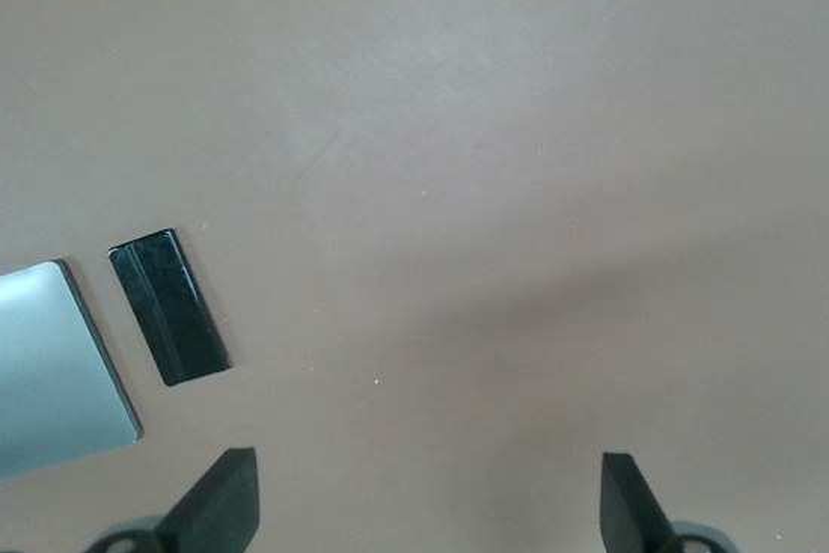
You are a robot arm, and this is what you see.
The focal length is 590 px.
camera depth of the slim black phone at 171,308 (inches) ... 24
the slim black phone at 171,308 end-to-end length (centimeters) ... 16
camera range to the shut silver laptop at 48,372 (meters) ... 0.62
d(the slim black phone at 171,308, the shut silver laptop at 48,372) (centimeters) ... 16
